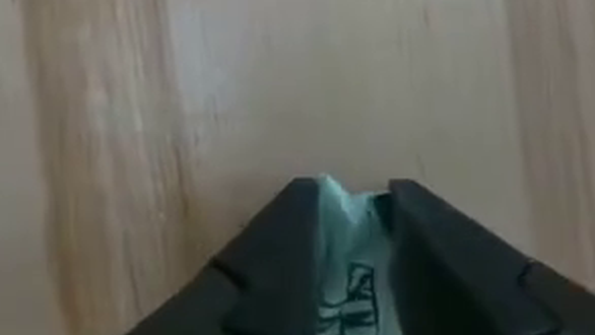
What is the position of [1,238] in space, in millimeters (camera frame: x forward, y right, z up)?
(112, -49, -12)

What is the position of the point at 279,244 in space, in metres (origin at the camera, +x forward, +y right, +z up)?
(0.081, -0.002, -0.009)

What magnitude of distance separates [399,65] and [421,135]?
1.2 cm

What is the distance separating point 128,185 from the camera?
0.112 meters

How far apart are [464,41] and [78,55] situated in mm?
64

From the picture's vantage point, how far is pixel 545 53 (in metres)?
0.109

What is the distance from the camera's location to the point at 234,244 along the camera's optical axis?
8.1 centimetres

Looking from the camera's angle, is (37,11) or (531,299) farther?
(37,11)

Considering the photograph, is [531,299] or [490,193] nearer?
[531,299]

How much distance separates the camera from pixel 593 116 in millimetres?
111

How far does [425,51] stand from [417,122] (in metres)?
0.012

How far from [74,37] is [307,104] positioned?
4.0 cm

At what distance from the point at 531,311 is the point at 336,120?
5.2 cm

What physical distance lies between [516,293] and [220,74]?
6.0cm

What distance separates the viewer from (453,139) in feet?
0.364

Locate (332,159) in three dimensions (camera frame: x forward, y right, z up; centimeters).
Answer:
(11.1, 0.6, 0.2)

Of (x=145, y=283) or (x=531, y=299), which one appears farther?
(x=145, y=283)

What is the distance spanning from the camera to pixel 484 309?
0.067 m

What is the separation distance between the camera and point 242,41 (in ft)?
0.357

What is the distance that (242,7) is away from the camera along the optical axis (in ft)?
0.355

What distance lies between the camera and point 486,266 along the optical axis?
0.075 meters
